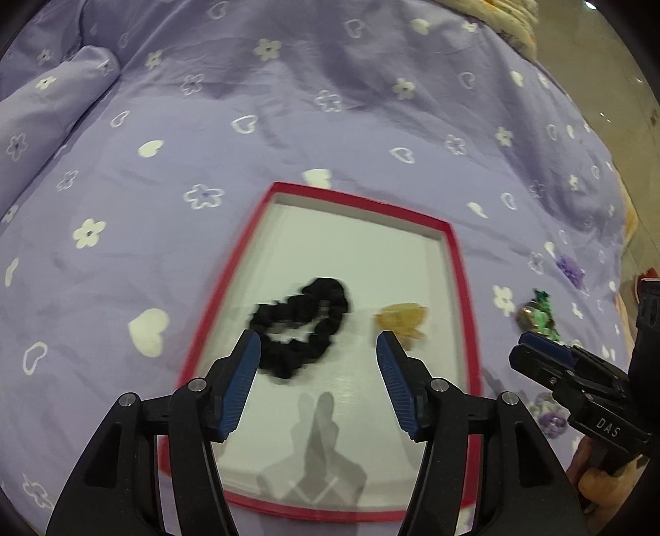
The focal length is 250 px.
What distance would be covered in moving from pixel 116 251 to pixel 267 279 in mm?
157

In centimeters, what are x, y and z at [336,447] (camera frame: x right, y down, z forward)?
(1.2, 12.2, 14.4)

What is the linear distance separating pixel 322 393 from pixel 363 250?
0.482 feet

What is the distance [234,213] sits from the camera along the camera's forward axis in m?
0.245

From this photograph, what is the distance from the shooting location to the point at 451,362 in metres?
0.192

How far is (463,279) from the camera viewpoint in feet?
0.721

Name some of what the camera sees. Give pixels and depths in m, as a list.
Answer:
- red-rimmed tray (458, 264): 0.235 m
- black scrunchie (330, 301): 0.192 m

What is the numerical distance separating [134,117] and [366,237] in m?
0.426

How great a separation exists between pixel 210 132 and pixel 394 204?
274mm

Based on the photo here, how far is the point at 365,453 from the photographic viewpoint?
0.143 m

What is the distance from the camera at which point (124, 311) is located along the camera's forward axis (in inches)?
6.42

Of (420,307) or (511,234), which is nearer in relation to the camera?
(420,307)

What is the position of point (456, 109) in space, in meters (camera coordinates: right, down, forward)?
(0.265, -0.310, 0.361)

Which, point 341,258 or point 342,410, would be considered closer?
point 342,410

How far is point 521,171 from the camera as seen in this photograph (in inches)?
15.43

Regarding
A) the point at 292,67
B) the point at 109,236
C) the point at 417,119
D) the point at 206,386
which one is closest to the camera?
the point at 206,386

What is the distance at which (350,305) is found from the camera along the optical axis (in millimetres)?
197

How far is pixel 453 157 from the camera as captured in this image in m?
0.375
